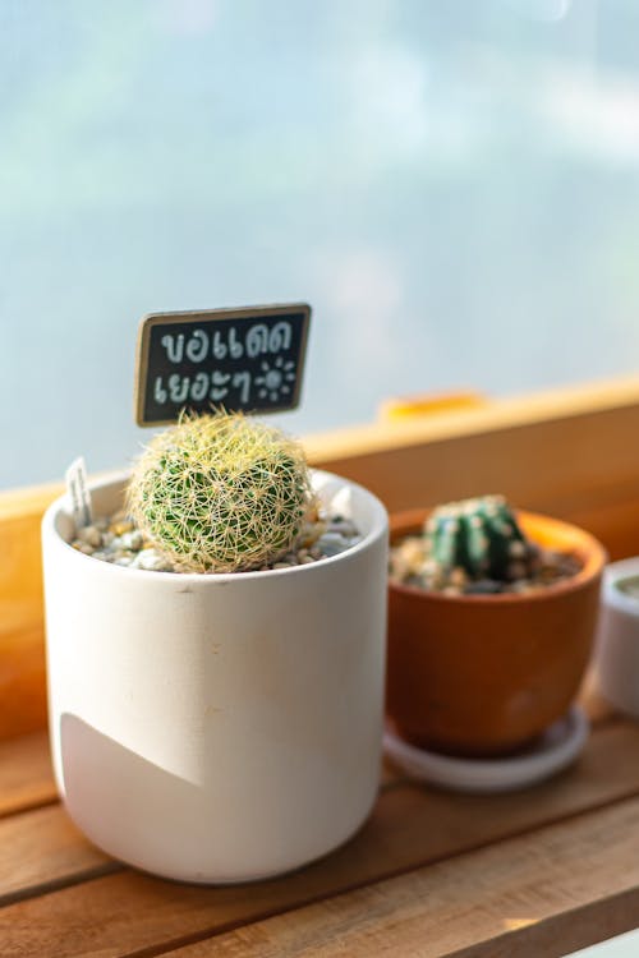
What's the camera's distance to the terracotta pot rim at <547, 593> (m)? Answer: Maybe 0.602 meters.
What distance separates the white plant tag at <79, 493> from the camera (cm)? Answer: The depth is 58.2 centimeters.
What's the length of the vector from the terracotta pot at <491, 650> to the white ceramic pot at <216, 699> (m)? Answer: I'd say 0.102 meters.
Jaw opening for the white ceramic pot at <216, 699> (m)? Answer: Maybe 0.102 meters.
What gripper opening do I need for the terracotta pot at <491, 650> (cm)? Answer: Looks like 8.0 centimeters.
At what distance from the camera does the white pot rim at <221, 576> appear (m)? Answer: 0.533 meters from the camera.
